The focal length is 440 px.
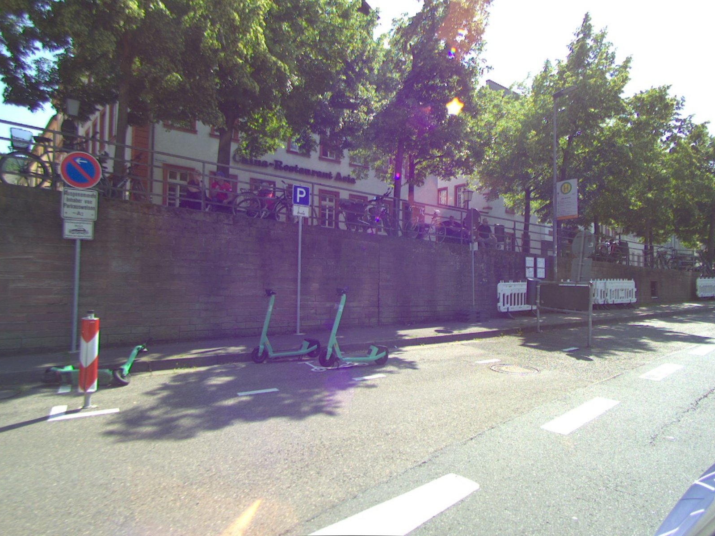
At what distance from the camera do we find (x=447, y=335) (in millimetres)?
9599

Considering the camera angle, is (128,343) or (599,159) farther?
(599,159)

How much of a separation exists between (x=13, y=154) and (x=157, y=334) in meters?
3.81

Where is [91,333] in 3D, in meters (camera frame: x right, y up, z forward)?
(-2.86, -0.67, 4.74)

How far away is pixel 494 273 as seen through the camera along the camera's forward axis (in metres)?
13.5

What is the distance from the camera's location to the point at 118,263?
7776 millimetres

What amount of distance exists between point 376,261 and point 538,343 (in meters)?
4.06

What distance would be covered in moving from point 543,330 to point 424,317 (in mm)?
2987

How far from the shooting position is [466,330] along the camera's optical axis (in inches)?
398

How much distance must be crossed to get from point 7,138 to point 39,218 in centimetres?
141

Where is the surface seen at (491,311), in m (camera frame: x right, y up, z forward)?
(3.99, -1.24, 13.31)

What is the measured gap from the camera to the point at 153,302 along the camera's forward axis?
318 inches

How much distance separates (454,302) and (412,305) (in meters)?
1.59

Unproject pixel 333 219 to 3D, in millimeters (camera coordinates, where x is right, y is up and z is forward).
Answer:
(-581, 1125, 10734)

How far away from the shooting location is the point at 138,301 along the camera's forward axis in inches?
313

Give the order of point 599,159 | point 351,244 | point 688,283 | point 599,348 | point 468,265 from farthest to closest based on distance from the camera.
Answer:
point 688,283
point 599,159
point 468,265
point 351,244
point 599,348

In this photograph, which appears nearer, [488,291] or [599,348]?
[599,348]

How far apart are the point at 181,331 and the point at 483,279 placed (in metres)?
8.58

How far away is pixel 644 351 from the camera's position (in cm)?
828

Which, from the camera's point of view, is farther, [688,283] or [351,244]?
[688,283]

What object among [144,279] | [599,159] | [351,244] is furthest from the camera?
[599,159]

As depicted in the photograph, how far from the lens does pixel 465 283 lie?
41.8ft

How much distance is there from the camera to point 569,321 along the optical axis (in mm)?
12140
